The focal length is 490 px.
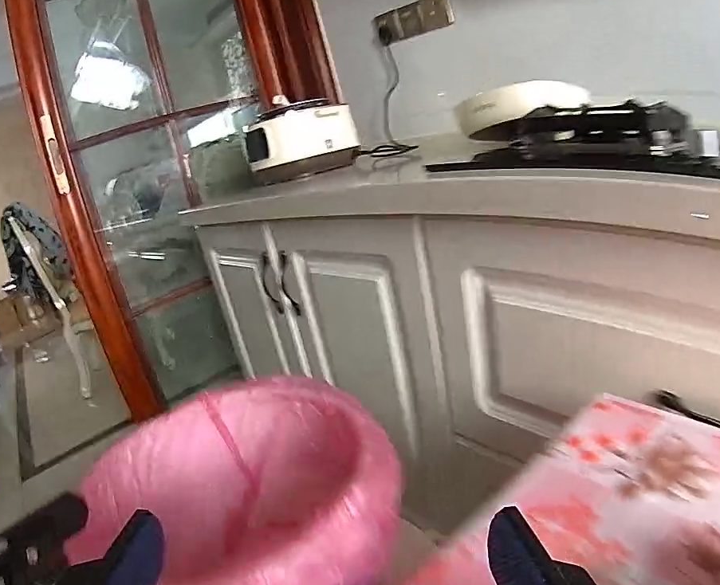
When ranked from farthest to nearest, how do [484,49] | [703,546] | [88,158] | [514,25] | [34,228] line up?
[34,228]
[88,158]
[484,49]
[514,25]
[703,546]

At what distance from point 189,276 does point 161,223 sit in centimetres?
18.1

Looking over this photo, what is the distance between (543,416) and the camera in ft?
1.80

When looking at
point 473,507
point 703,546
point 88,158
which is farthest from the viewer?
point 88,158

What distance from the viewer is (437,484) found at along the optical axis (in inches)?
30.40

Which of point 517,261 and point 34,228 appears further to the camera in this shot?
point 34,228

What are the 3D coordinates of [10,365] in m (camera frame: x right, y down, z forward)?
(-2.940, 0.477, 3.380)

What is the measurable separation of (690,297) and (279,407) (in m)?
0.38

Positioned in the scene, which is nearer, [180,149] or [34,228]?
[180,149]

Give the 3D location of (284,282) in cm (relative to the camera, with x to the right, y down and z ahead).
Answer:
(-14.1, -2.0, 92.1)

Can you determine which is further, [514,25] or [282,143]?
[282,143]

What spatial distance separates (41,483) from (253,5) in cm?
191.2

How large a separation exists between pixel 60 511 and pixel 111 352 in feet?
3.91

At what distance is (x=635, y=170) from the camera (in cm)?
40.9

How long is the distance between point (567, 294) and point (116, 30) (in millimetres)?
1357

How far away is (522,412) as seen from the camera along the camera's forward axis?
57.6 centimetres

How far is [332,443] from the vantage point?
0.39m

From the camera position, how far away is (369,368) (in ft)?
2.67

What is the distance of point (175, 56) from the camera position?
1.28 meters

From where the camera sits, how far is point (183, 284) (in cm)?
138.8

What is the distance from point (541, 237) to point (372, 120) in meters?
1.04

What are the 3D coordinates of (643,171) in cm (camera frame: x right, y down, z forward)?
(26.0, -12.3, 39.3)

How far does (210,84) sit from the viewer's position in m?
1.37
